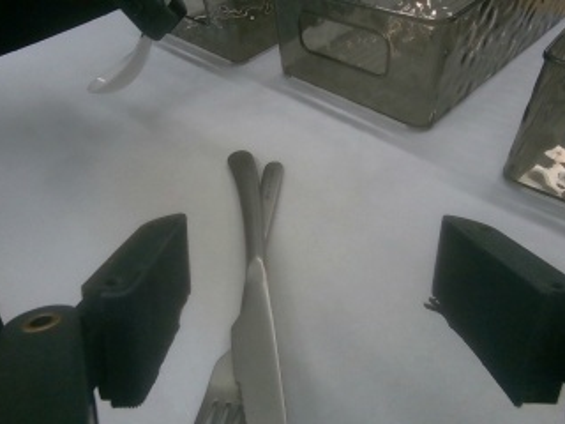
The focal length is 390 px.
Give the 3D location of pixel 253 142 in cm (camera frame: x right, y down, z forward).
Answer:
(-2.2, -5.2, 28.7)

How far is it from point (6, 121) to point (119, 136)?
131mm

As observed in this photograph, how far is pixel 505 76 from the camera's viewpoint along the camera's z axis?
1.002 ft

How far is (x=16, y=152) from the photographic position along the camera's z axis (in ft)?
1.031

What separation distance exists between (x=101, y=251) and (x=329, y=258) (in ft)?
0.451

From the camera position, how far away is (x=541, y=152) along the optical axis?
0.673ft

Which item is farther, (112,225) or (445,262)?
(112,225)

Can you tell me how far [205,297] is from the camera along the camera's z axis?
0.202 meters

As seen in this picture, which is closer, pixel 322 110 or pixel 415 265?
pixel 415 265

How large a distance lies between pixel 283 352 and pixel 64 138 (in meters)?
0.265

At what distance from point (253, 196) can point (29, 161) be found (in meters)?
0.197

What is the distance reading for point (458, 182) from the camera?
9.31 inches

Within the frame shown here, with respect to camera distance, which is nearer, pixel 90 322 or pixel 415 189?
pixel 90 322

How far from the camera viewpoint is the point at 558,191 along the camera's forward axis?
211 mm

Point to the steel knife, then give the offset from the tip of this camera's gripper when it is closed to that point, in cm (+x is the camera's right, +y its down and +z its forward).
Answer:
(256,336), offset (-1.9, 4.9, 5.8)

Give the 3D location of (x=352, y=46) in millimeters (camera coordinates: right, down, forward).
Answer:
(49, -116, 271)

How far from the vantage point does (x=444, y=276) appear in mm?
95

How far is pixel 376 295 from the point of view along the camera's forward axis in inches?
7.57
